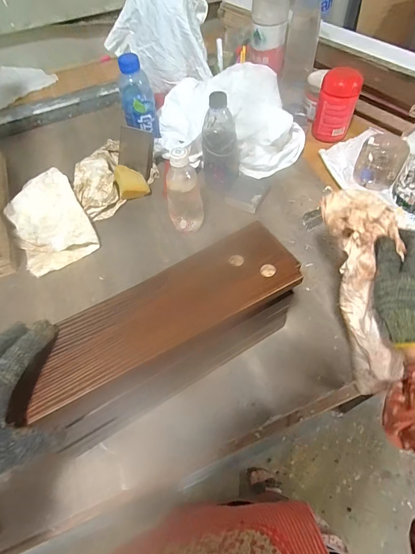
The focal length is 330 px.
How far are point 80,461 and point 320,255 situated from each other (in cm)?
51.7

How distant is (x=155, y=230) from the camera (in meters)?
0.671

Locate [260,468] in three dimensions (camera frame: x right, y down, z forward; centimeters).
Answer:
(19.4, 69.5, 119.8)

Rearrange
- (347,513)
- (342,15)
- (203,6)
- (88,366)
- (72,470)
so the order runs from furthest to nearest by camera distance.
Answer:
1. (342,15)
2. (347,513)
3. (203,6)
4. (72,470)
5. (88,366)

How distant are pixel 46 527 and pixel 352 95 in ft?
3.085

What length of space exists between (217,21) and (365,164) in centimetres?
79.1

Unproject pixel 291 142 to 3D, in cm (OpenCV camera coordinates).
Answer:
(19.3, -30.7, 75.6)

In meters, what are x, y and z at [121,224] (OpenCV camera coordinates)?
(-0.181, -0.111, 0.694)

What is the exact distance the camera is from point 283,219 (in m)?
0.674

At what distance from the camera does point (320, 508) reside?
1.157 m

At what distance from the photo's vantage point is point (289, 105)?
86.1 centimetres

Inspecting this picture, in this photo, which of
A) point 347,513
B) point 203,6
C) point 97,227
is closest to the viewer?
point 97,227

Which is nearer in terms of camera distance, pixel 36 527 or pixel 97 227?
pixel 36 527

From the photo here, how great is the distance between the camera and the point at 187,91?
76.9 cm

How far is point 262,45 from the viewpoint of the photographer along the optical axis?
83.2 cm

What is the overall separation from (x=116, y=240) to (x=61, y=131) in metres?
0.435

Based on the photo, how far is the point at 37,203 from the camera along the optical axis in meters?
0.671

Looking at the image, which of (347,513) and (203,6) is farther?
(347,513)

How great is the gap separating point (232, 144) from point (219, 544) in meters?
0.598

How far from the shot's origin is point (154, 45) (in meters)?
0.740

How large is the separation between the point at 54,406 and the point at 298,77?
0.871 meters

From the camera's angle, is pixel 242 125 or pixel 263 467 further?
pixel 263 467

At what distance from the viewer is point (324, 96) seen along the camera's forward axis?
0.745 metres
